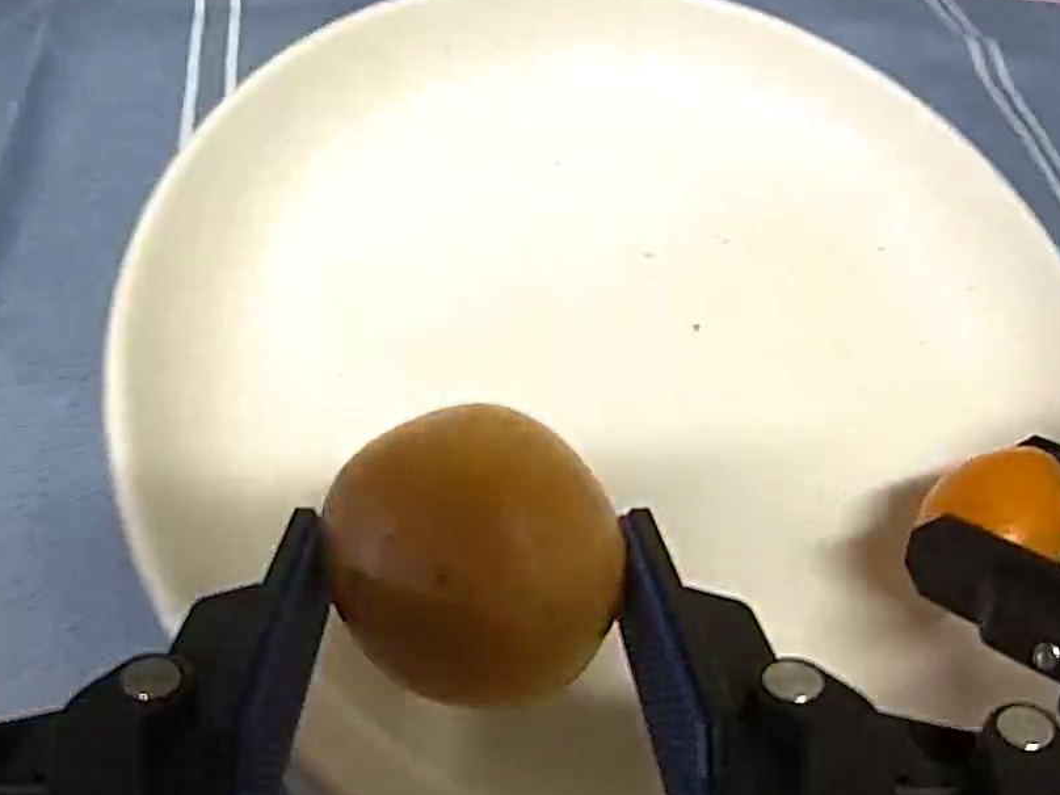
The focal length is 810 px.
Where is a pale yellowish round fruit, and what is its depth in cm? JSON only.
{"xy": [471, 539], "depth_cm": 10.1}
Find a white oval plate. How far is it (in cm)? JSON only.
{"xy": [632, 213], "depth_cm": 22.0}
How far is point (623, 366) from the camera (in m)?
0.194
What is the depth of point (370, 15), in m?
0.213
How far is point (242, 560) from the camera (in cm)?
14.2
